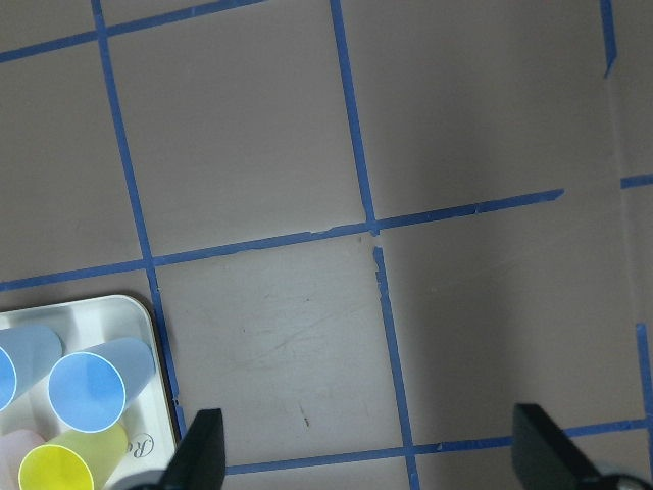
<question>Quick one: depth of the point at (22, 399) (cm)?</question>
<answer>The camera is 53.1 cm from the point at (22, 399).</answer>
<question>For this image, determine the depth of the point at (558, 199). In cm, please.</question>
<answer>I'd say 45.4 cm.</answer>
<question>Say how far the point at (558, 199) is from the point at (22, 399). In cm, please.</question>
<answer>The distance is about 61.1 cm.</answer>
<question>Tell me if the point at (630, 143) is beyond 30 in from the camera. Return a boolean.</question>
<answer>false</answer>
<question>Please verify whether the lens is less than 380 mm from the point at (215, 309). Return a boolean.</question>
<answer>false</answer>
